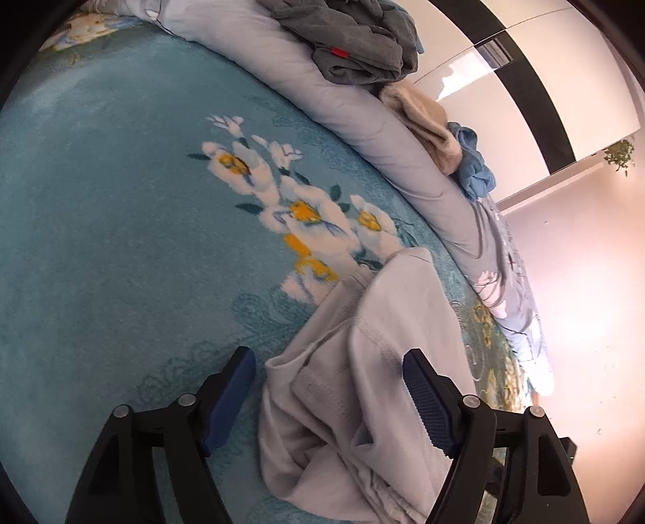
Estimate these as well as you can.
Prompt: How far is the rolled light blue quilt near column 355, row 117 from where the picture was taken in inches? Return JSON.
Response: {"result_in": 9.2}

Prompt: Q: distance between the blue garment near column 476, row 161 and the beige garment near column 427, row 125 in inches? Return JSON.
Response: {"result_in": 4.1}

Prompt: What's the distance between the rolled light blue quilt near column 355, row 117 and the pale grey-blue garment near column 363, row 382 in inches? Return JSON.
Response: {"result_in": 10.5}

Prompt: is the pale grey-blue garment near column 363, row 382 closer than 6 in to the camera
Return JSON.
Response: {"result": true}

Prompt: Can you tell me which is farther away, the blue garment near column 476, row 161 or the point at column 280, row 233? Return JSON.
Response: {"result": "blue garment near column 476, row 161"}

